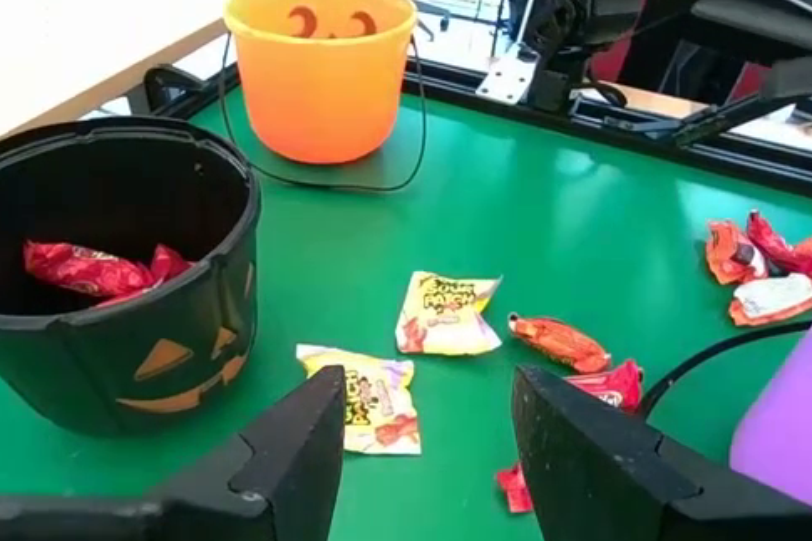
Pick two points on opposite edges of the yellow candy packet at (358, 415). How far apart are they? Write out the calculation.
Actual size ≈ 6.1 cm
Opposite edges: (357, 451), (360, 355)
Size in pixels = √((360 - 357)² + (451 - 355)²) = 96 px
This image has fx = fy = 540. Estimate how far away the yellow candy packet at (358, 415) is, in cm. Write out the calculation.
Distance = focal length · actual size / size in pixels = 540 · 6.1 / 96 = 34.3 cm
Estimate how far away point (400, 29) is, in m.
0.464
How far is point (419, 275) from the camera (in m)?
0.427
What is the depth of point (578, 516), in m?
0.076
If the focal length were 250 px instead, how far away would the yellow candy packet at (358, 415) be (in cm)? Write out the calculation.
Distance = focal length · actual size / size in pixels = 250 · 6.1 / 96 = 15.9 cm
